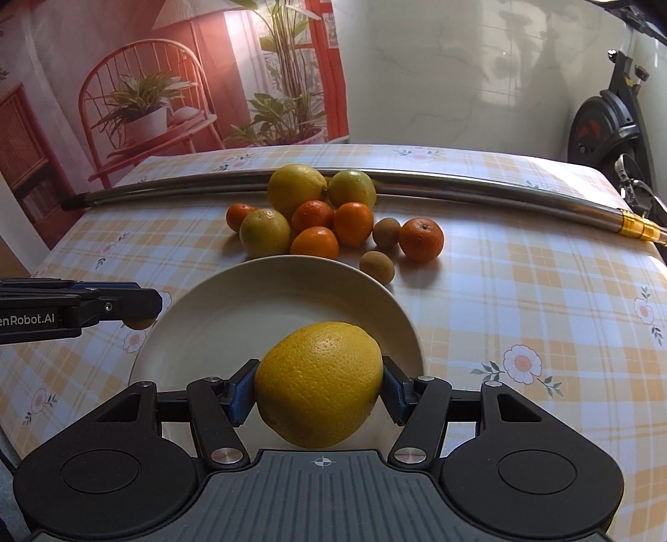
Looking through the camera, the spot at pixel 361,401 is about 11 cm away.
The depth at the spot at pixel 388,152 is 39 cm.
The segment joining the spot at pixel 388,152 and the spot at pixel 304,347 has a length of 37 cm.
Measured from the camera, the spot at pixel 228,164 is 45 cm away.
